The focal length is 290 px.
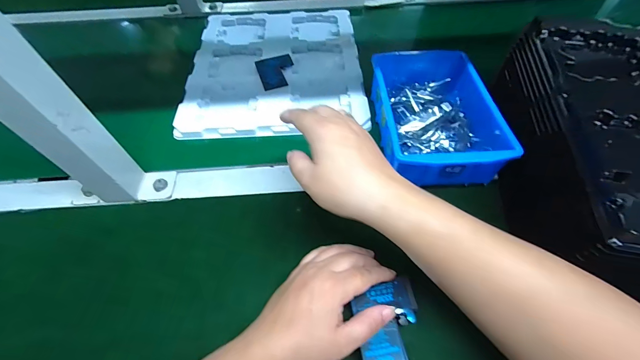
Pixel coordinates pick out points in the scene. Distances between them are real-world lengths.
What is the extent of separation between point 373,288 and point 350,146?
14.2 centimetres

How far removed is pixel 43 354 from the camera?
0.867 ft

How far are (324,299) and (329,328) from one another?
0.067 ft

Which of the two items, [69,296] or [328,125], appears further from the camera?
[69,296]

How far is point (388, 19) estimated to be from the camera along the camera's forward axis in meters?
0.594

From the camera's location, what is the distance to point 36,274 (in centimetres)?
30.2

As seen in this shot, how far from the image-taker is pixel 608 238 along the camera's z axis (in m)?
0.203

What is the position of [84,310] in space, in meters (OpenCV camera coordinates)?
(-0.229, 0.127, 0.282)

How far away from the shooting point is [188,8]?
596 mm

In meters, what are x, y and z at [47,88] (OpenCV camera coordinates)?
(-0.228, -0.077, 0.243)

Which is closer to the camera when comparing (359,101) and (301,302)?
(301,302)

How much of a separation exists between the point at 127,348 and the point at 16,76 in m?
0.243

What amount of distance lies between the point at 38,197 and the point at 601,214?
0.573 meters

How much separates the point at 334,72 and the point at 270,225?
0.924 feet

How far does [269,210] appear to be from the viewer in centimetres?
34.3

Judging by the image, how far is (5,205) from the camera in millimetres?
354

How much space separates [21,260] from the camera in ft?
1.027

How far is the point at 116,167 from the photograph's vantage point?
1.053 ft

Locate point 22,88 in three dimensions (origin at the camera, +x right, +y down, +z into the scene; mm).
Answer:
(-227, -70, 221)

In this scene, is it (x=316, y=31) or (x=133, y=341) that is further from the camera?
(x=316, y=31)

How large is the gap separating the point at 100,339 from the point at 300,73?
16.41 inches

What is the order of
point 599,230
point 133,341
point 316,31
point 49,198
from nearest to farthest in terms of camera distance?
point 599,230 → point 133,341 → point 49,198 → point 316,31

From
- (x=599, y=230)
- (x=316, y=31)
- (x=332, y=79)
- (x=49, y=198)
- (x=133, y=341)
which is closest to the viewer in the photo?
(x=599, y=230)
